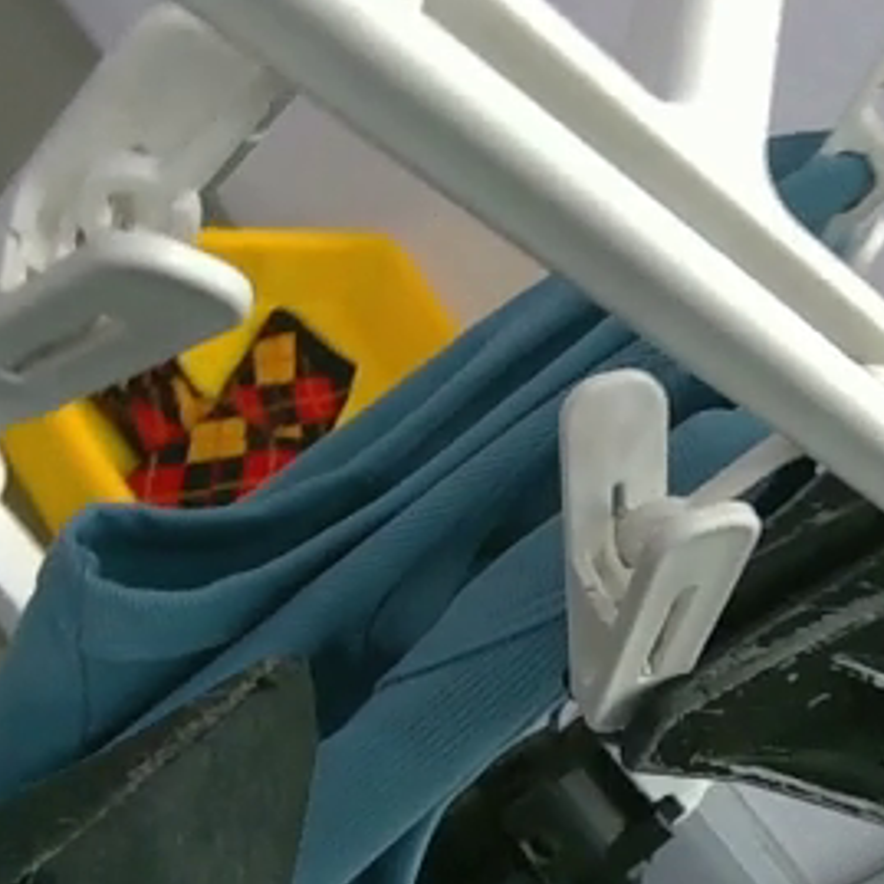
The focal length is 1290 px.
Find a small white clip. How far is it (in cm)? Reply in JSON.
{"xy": [642, 553], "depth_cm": 16.7}
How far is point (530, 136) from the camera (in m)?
0.114
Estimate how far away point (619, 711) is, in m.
0.183
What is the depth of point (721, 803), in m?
0.940
